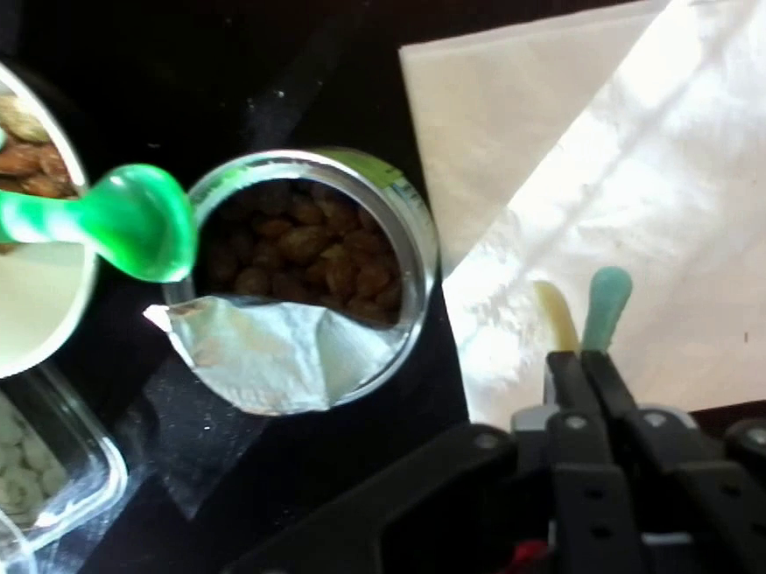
Which horizontal direction does the silver foil lid at 282,355 take toward the green spoon at 130,220 in this image, right or left? -> Left.
quick one: does the can at 347,169 move right or left to get to the pale napkin at 691,189? -> Right.
quick one: in the image, would the silver foil lid at 282,355 go down or up to get to the pale napkin at 691,189? -> Up.
with the green spoon at 130,220 as reference, is the silver foil lid at 282,355 up or down in the image -> Down.
If the robot picked up the can at 347,169, which way would it have to carry it in the image to reach the silver foil lid at 282,355, down or up? -> Down.
